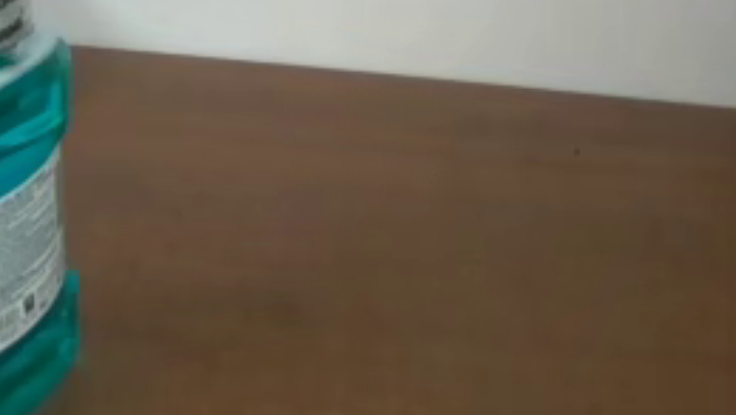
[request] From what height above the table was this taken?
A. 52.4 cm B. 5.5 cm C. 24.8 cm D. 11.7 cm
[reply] C
